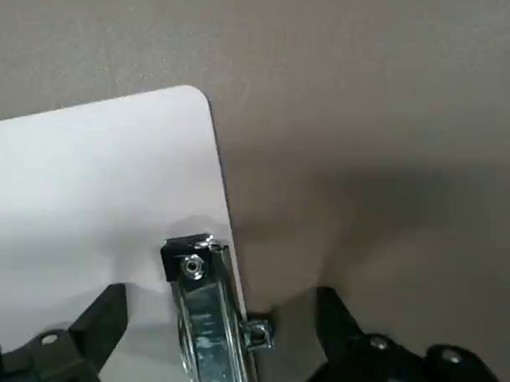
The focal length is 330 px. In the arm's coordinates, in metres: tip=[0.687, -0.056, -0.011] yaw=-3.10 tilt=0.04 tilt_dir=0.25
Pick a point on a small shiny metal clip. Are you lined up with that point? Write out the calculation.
Small shiny metal clip: at (219, 342)
Where the gripper would land: (224, 290)
Error right in the picture ≈ 0.001 m
Error up in the picture ≈ -0.010 m
Picture right, in the arm's axes = (cos(yaw), sin(yaw)) = (cos(-3.10), sin(-3.10)) = (-0.999, -0.042)
Picture up, in the arm's axes = (-sin(yaw), cos(yaw)) = (0.042, -0.999)
Move = error right · picture right + error up · picture up = 0.001 · (-0.999, -0.042) + (-0.010) · (0.042, -0.999) = (-0.001, 0.010) m
Goal = tip + move = (0.687, -0.056) + (-0.001, 0.010) = (0.686, -0.046) m
Distance to move = √((-0.001)² + 0.010²) = 0.010 m
Lined up (within 0.02 m)? 0.010 < 0.02, so yes
